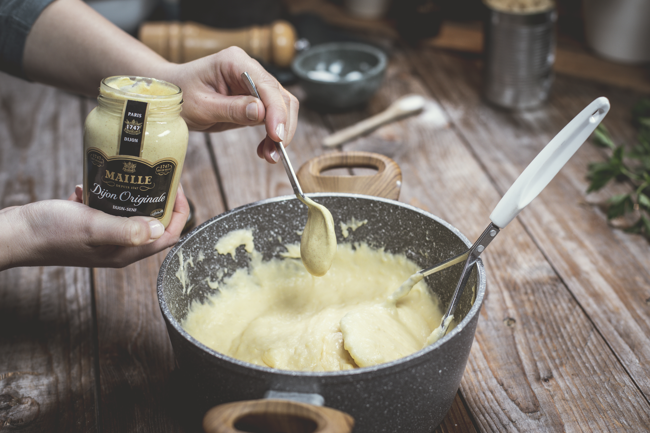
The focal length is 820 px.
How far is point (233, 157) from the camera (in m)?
0.852
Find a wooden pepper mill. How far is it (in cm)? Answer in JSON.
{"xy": [218, 40], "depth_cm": 96.3}
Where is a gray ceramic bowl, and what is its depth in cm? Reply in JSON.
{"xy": [348, 65], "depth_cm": 99.7}
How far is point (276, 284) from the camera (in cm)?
65.9
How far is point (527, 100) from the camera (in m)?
0.948
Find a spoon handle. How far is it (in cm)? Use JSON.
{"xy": [549, 162], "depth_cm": 53.2}
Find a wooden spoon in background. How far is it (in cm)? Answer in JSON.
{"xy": [378, 119], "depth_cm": 91.0}
